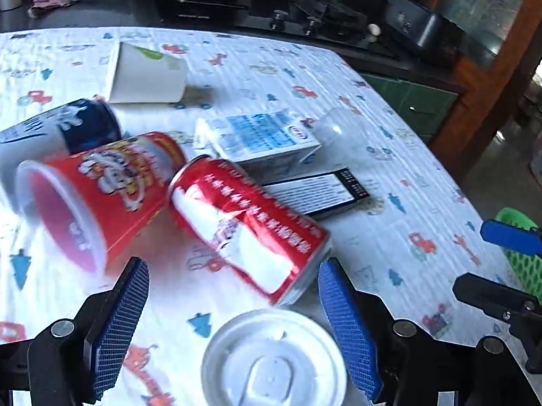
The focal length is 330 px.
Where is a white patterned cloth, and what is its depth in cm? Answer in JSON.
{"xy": [397, 248], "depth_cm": 29.8}
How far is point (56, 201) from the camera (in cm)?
20.2
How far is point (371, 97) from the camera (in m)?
0.55
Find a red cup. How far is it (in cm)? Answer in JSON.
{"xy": [94, 199], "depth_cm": 16.9}
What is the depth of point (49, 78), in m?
0.36
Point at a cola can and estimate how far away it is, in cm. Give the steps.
Location: (271, 245)
Edge pixels: (220, 257), (271, 196)
Span in pixels = √((271 - 220)² + (257 - 196)²) = 80 px
True span ≈ 5.1 cm
Depth = focal length × true span / span in pixels = 330 × 5.1 / 80 = 21.0 cm
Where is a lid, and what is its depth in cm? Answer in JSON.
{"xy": [274, 374], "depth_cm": 18.4}
